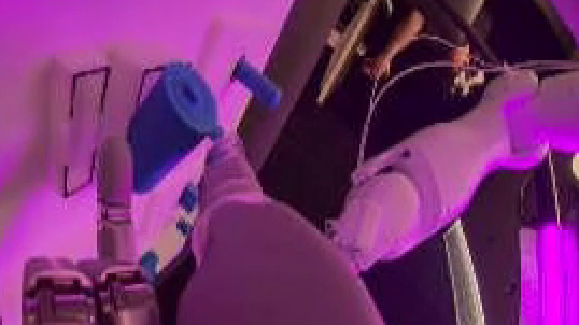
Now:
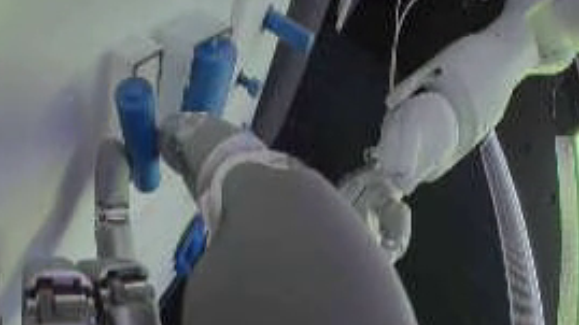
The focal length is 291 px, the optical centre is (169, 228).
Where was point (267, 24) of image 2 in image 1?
[238, 76]
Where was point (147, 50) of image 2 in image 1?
[92, 64]
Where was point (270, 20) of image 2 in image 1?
[241, 72]
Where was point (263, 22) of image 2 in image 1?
[234, 72]
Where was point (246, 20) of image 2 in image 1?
[214, 65]
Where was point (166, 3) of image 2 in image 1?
[125, 24]
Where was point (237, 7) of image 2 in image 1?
[206, 49]
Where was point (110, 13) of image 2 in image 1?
[61, 19]
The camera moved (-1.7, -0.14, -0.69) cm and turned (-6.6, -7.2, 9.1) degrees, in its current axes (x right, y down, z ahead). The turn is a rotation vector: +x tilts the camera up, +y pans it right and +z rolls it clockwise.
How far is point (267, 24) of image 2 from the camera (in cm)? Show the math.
Same point in image 1: (238, 76)
Lens distortion: too large to triangulate
Depth by eye ~ 21.5 cm
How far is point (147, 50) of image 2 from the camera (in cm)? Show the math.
Same point in image 1: (92, 64)
Lens distortion: too large to triangulate
Depth by eye ~ 11.3 cm
